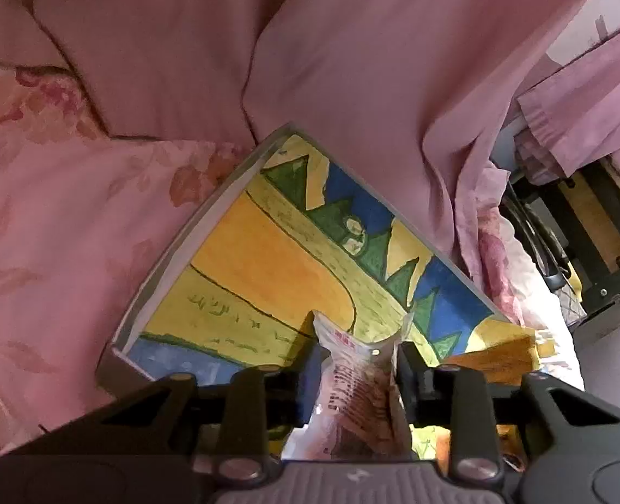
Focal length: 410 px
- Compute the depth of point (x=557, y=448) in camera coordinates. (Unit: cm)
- 5.6 cm
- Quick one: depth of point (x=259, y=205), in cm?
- 28.0 cm
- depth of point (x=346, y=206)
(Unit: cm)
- 33.7 cm
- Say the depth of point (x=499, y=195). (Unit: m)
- 0.484 m
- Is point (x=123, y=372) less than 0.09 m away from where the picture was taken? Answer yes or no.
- No
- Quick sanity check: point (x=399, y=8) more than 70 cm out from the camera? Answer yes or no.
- No
